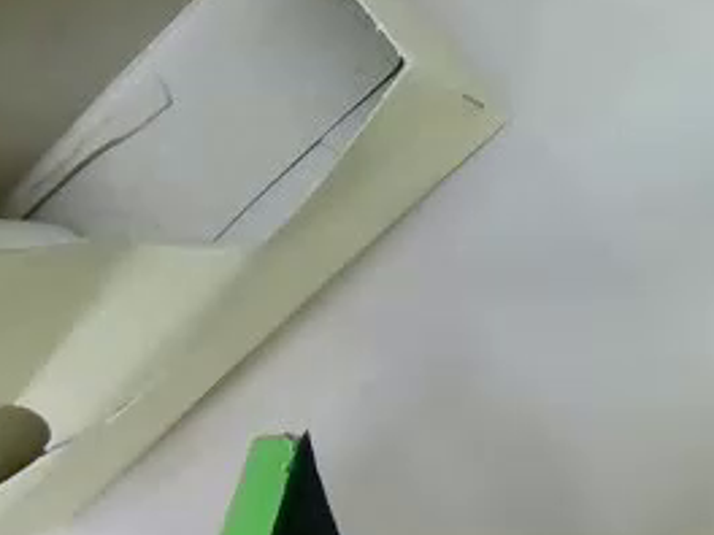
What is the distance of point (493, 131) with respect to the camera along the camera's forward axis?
0.783 ft

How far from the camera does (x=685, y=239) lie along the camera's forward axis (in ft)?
0.74

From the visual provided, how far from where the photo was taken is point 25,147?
0.27m

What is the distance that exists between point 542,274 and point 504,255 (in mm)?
11

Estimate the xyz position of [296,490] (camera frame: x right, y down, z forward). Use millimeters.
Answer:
(-9, 29, 128)

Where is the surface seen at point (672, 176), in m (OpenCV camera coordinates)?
(0.076, -0.022, 0.227)

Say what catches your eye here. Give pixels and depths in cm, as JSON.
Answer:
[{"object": "brown cardboard carrier", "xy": [93, 155], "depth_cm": 27.9}]

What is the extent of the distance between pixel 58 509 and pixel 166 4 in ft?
0.47

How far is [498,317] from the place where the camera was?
24.1 centimetres

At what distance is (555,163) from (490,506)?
88 mm

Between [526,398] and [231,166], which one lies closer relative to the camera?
[526,398]

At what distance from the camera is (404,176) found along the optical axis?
0.737 ft

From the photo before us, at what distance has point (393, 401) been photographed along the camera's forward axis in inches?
9.84

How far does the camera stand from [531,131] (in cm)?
23.8

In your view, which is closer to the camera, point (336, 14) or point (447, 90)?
point (447, 90)

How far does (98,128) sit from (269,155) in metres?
0.06

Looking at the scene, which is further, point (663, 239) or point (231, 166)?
point (231, 166)

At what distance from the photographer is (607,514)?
0.23 m
